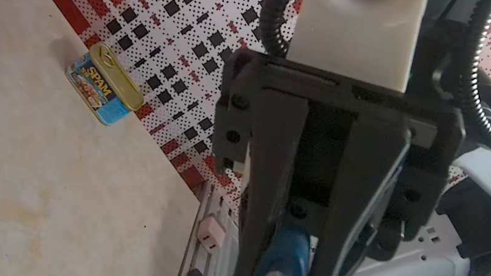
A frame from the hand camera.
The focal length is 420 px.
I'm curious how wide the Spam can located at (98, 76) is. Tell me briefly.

The width across the Spam can located at (98, 76) works out to 66 millimeters.

